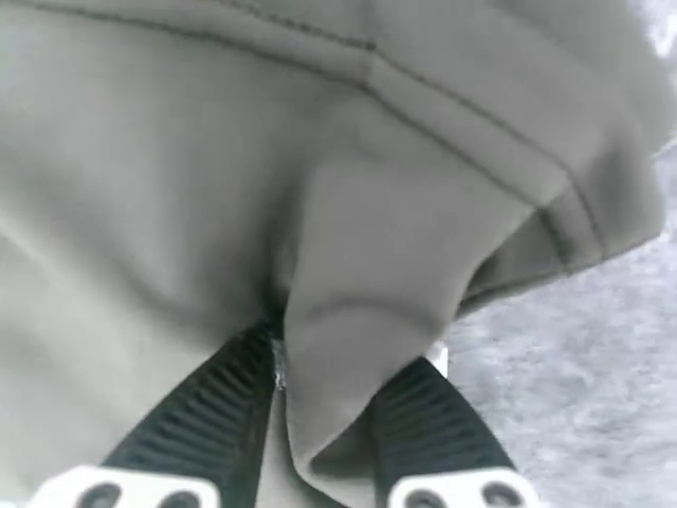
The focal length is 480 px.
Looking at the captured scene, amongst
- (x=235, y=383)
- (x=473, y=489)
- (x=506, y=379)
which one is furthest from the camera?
(x=506, y=379)

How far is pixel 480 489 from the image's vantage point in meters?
0.08

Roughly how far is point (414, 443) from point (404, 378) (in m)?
0.02

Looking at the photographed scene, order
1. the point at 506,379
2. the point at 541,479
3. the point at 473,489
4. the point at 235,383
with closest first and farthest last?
the point at 473,489 < the point at 235,383 < the point at 506,379 < the point at 541,479

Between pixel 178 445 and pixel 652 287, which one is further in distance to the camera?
pixel 652 287

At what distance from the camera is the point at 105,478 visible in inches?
2.86

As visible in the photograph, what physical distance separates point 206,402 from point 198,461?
15 mm

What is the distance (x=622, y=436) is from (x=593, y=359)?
33 mm

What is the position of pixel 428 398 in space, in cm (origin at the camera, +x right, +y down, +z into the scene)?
(1.7, 3.0, 10.0)

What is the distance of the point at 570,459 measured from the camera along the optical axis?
0.463ft

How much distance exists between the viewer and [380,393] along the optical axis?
10.4cm

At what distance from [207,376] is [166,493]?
3.2 centimetres

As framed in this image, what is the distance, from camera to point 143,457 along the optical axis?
0.267 feet

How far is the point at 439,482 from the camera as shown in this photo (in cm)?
7.7

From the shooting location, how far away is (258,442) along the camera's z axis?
0.309 feet

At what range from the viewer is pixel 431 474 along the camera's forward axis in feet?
0.27

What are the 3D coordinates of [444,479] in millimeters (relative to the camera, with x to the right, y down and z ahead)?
(15, 36, 77)

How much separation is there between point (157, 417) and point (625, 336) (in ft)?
0.35

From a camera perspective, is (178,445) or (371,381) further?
(371,381)

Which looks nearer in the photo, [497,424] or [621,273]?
[621,273]

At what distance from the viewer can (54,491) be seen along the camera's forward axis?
2.86 inches

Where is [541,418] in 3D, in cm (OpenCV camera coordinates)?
(5.3, 4.5, 13.2)
